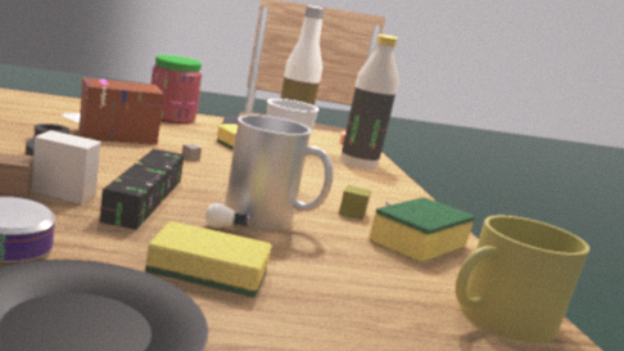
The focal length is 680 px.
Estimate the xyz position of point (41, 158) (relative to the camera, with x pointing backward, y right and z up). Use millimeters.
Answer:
(-734, -301, 20)

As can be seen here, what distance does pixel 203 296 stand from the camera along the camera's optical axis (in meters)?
0.591

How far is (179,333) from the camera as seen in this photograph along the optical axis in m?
0.500

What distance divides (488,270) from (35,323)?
0.398 metres

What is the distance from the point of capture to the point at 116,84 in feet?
3.359

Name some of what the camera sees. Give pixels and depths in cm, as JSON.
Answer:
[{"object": "sponge", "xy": [208, 259], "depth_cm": 60.3}]

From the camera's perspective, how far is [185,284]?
0.605 meters

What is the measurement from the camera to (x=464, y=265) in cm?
61.9

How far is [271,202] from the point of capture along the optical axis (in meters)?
0.772

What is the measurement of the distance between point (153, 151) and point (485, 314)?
1.483ft

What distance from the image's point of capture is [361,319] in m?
0.612

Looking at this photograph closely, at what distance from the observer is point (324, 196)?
0.788 m

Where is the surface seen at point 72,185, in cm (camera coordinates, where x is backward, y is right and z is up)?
(-73.7, -26.7, -1.0)
